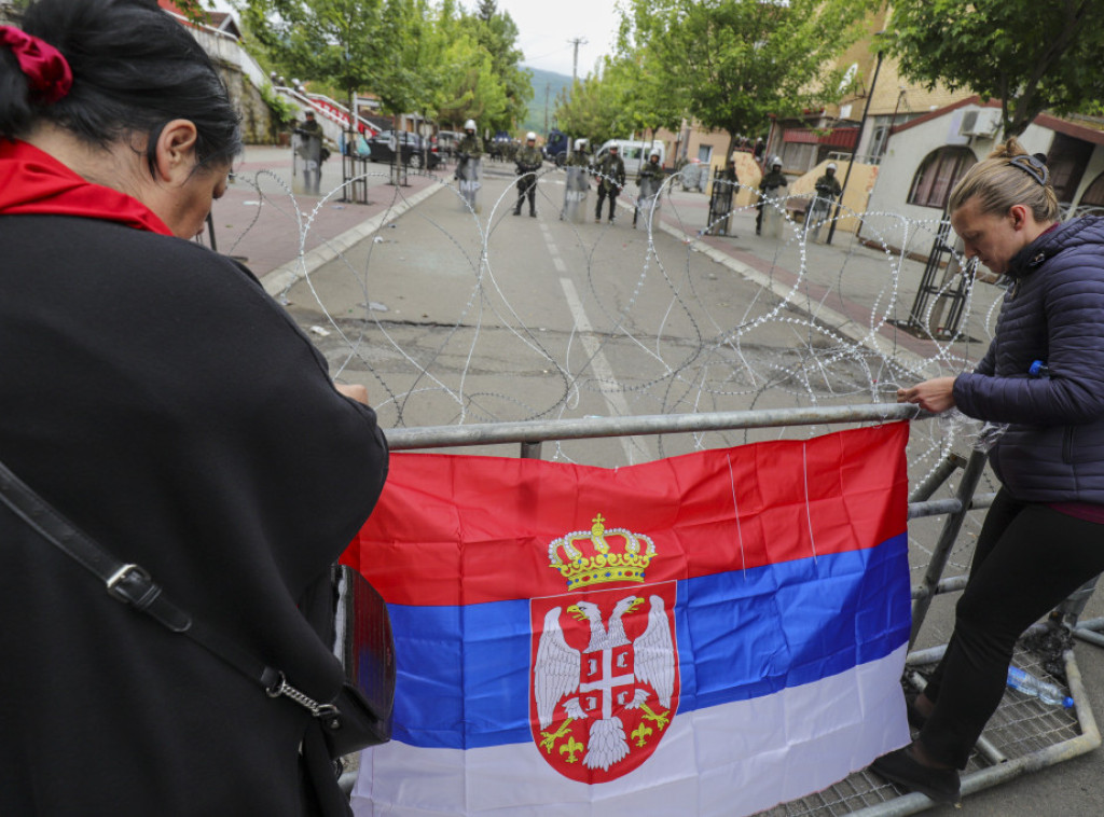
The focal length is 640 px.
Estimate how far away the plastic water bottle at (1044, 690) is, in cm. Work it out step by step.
Edge pixels: (1007, 675), (1073, 705)
Actual span ~ 30.5 cm
Span in pixels = sqrt((1073 - 1007)**2 + (705 - 675)**2) = 72 px
Distance = focal length * actual span / span in pixels = 640 * 30.5 / 72 = 271.1 cm
